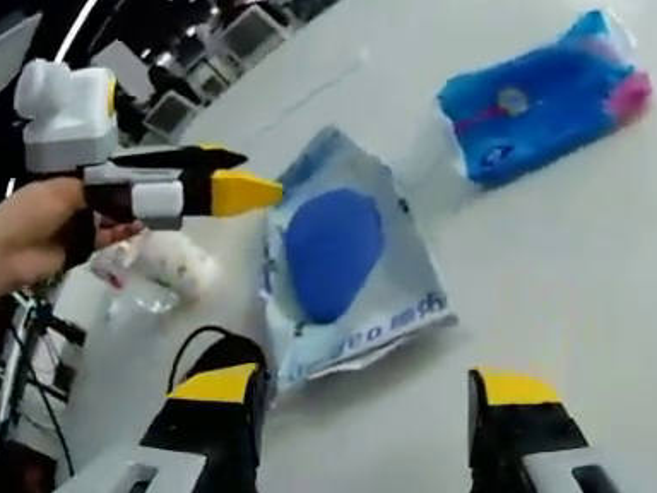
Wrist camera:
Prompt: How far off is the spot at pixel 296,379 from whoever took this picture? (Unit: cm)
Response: 17.9 cm.

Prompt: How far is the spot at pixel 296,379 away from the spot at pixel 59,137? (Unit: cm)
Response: 20.3 cm.

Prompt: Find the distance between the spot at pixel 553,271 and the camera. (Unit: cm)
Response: 14.2 cm.

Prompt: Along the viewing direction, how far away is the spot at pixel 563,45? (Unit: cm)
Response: 16.4 cm.

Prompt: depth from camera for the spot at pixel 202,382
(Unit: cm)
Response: 9.5 cm.

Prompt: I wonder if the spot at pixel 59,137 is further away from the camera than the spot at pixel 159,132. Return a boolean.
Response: False

